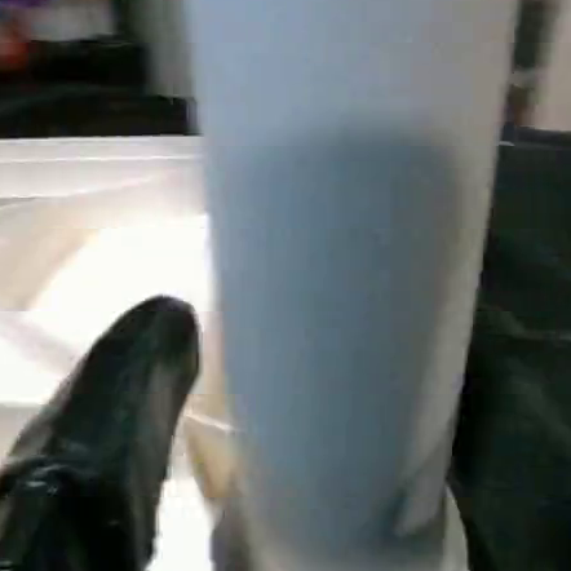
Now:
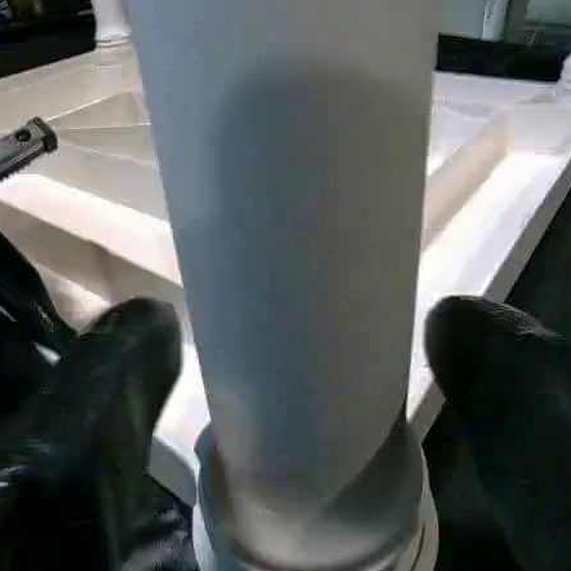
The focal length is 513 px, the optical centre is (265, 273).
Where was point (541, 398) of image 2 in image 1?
on the gripper
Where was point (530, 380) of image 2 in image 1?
on the gripper
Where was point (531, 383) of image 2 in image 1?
on the gripper
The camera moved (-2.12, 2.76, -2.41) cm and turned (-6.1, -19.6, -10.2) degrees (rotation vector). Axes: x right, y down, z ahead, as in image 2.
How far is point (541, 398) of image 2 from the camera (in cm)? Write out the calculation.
In image 1: it moves with the camera, so can't triangulate
Depth ≈ 7.0 cm
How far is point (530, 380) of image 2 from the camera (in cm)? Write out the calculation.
In image 1: it moves with the camera, so can't triangulate
Depth ≈ 7.2 cm
